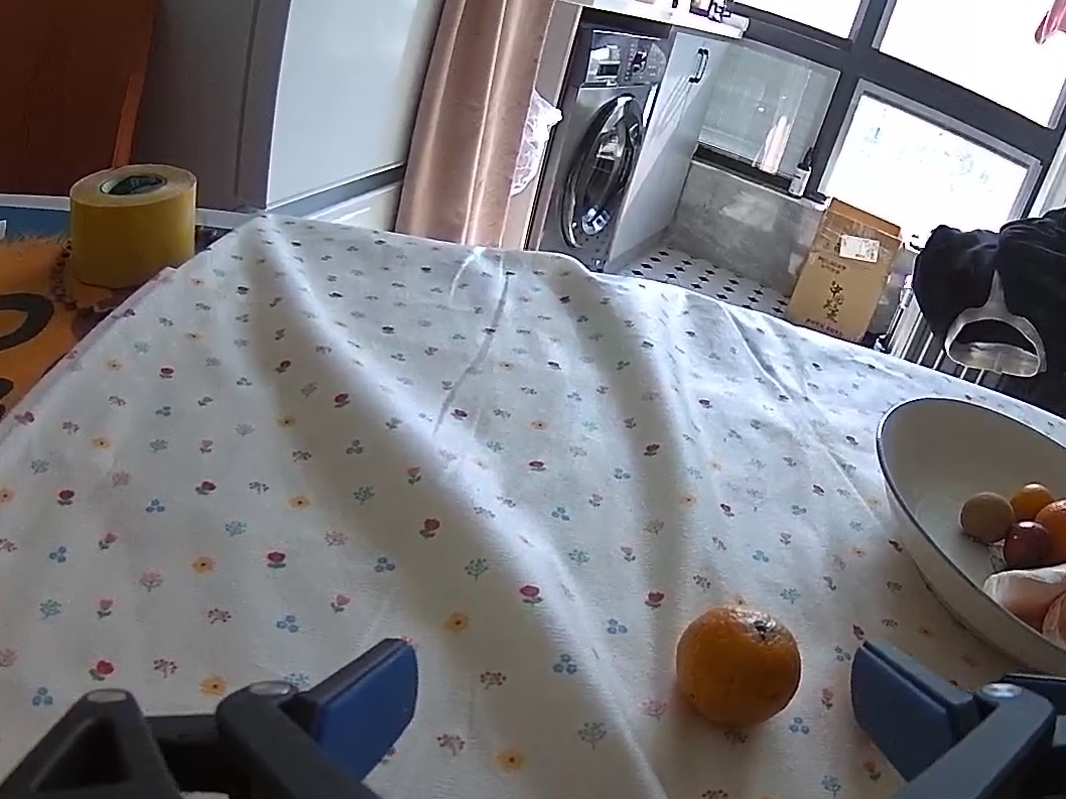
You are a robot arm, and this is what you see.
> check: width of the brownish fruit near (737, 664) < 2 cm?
No.
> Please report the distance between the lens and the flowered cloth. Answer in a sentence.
Looking through the camera, the flowered cloth is about 27.9 cm away.
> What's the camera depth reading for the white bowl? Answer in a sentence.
Measured from the camera, the white bowl is 38.4 cm away.
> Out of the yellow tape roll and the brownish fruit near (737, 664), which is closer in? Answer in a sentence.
Between the brownish fruit near (737, 664) and the yellow tape roll, the nearer to the camera turns out to be the brownish fruit.
